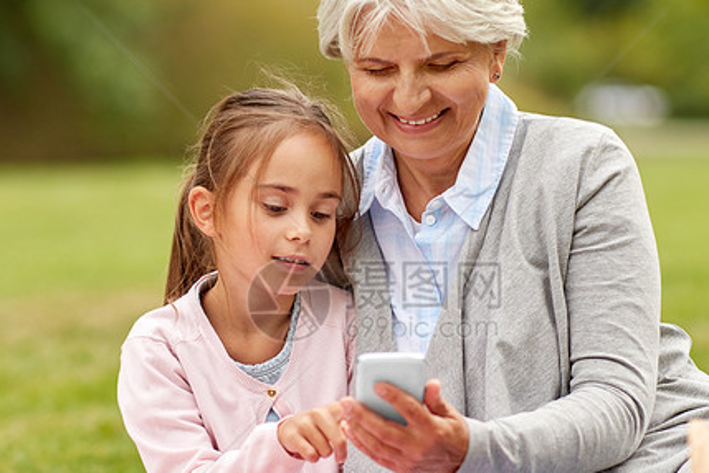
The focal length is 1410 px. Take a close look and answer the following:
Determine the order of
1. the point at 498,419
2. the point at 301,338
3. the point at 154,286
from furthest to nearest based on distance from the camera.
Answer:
1. the point at 154,286
2. the point at 301,338
3. the point at 498,419

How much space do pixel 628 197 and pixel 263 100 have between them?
86cm

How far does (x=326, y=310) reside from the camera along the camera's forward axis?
327 centimetres

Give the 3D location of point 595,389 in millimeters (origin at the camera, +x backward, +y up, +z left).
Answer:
(-2777, -303, -478)

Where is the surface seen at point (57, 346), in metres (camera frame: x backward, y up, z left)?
(-8.38, -0.65, 1.77)

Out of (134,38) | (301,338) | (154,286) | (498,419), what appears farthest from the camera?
(134,38)

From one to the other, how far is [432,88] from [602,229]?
462mm

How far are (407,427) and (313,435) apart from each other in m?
0.33

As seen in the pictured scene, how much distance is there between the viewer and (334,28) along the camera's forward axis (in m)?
3.05

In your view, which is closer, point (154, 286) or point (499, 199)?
point (499, 199)

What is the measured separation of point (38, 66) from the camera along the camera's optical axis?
94.2 feet

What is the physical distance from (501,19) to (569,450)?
0.90 m

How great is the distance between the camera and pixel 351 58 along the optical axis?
3.03 meters

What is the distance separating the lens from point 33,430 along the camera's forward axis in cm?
620

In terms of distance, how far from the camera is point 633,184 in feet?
9.87

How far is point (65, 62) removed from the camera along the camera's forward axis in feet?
91.4

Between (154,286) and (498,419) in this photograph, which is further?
(154,286)

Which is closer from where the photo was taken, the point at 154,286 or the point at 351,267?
the point at 351,267

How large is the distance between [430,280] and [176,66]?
863cm

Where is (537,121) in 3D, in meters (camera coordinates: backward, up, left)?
(-3.16, 0.26, -0.41)

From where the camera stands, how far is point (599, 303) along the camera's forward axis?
9.49 ft

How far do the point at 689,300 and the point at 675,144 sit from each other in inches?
1003

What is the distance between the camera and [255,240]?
10.2ft
